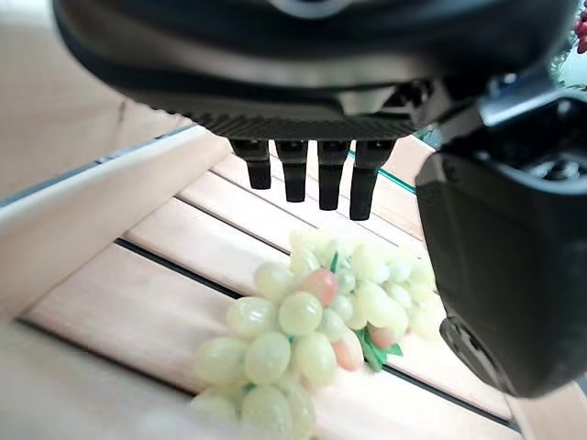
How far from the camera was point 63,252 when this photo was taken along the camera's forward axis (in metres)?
0.126

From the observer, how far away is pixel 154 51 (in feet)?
0.157

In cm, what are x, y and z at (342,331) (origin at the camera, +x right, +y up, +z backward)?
(2.0, -6.3, -16.6)

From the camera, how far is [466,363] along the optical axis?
0.098 meters

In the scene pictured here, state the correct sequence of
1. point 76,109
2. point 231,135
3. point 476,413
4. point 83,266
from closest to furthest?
point 231,135, point 76,109, point 83,266, point 476,413

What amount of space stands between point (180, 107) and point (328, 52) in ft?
0.113

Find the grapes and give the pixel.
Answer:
[311,320]

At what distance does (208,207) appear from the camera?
21.7 centimetres

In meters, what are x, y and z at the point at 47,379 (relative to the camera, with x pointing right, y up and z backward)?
(-0.099, -0.058, -0.103)

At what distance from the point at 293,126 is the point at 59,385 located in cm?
13.0

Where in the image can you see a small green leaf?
(374, 356)

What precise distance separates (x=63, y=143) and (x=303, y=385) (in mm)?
143

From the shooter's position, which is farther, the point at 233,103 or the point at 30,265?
the point at 30,265

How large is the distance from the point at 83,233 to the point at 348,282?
0.490ft

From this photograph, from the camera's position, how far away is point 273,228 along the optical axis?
23.7 cm

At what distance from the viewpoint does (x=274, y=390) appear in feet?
0.394

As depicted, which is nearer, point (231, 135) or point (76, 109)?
point (231, 135)

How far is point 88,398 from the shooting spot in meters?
0.108

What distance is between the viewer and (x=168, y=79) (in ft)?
0.174
